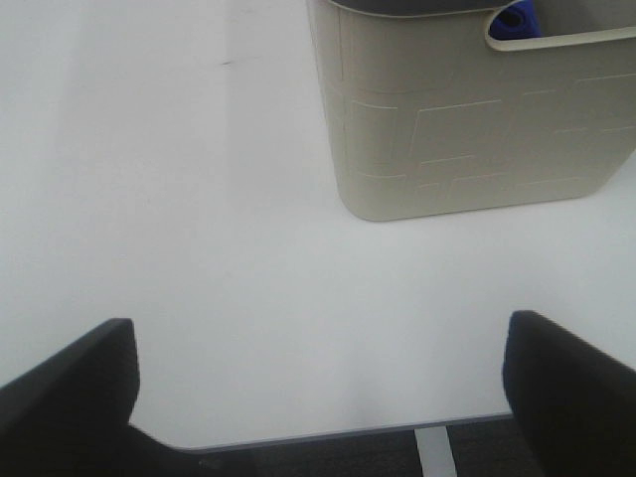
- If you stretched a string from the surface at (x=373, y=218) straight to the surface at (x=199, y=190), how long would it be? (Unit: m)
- The segment joining the surface at (x=373, y=218) and the surface at (x=199, y=190) has a length of 0.149 meters.
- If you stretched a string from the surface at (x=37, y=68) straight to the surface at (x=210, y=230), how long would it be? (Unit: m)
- The segment joining the surface at (x=37, y=68) and the surface at (x=210, y=230) has a length of 0.280 meters.
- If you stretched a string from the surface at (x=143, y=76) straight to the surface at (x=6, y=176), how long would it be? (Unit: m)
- The segment joining the surface at (x=143, y=76) and the surface at (x=6, y=176) has a length of 0.157 meters.
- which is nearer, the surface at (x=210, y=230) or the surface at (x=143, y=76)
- Between the surface at (x=210, y=230) and the surface at (x=143, y=76), the one closer to the camera is the surface at (x=210, y=230).
